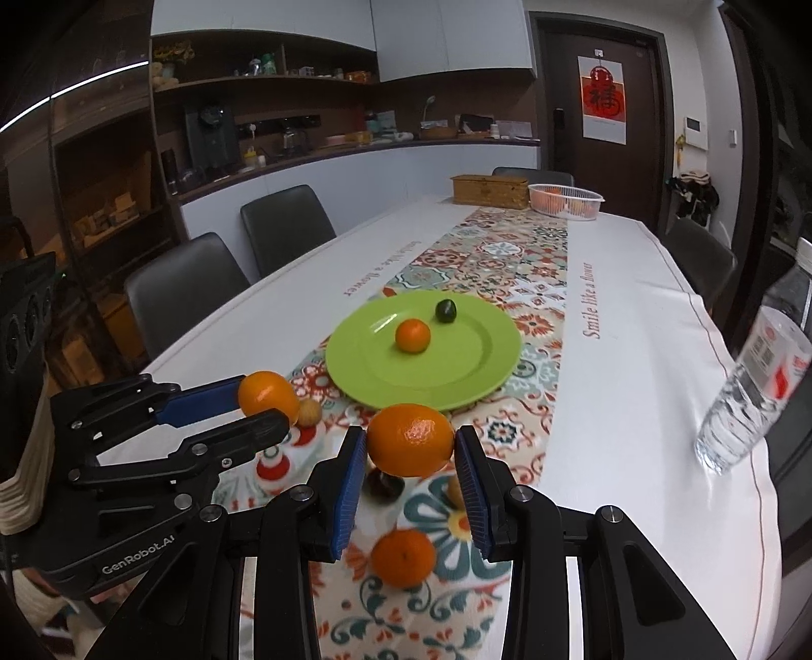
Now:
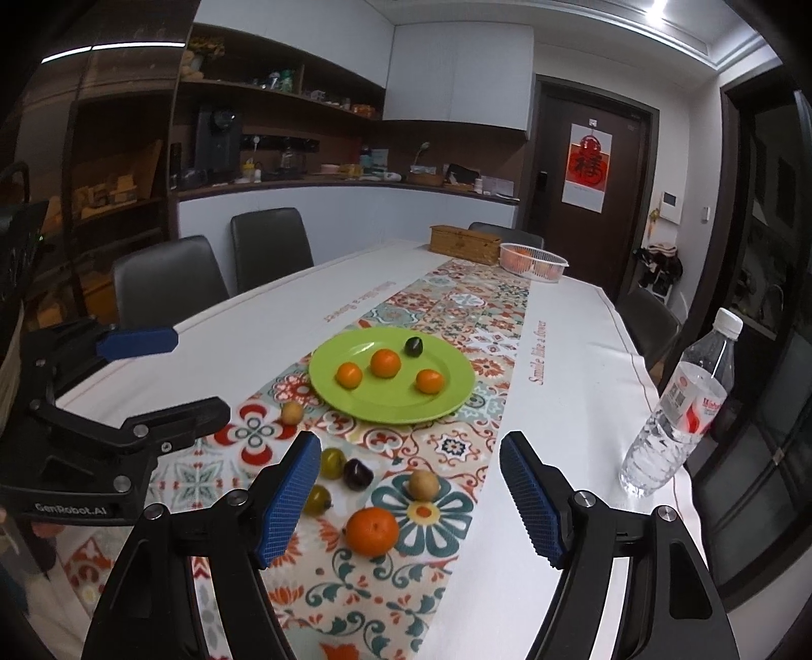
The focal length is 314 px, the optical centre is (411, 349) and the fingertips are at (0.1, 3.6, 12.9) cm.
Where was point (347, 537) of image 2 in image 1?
[375, 564]
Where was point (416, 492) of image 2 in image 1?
[458, 497]
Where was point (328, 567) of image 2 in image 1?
[355, 599]
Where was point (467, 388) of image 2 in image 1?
[512, 354]
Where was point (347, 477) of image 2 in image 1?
[373, 489]
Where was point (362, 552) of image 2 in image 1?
[393, 581]
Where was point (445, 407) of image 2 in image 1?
[489, 382]
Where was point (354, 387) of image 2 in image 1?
[378, 371]
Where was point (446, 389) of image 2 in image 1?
[488, 358]
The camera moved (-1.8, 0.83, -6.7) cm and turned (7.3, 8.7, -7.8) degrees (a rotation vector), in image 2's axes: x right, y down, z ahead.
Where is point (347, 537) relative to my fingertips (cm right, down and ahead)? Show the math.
Same point in image 1: (375, 564)
Lens distortion: too large to triangulate
Estimated depth: about 20.4 cm
Right of the camera: about -4.8 cm
Down from the camera: about 14.3 cm
Offset = (right, down, depth) - fingertips = (-4.8, 14.3, 20.4) - (0.1, 3.6, 12.9) = (-4.9, 10.7, 7.5) cm
Between the fingers? no
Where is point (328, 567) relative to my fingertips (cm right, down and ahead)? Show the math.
Same point in image 1: (355, 599)
Lens distortion: too large to triangulate
Estimated depth: about 19.3 cm
Right of the camera: about -6.4 cm
Down from the camera: about 16.8 cm
Offset = (right, down, depth) - fingertips = (-6.4, 16.8, 19.3) - (0.1, 3.6, 12.9) = (-6.5, 13.2, 6.4) cm
Between the fingers? no
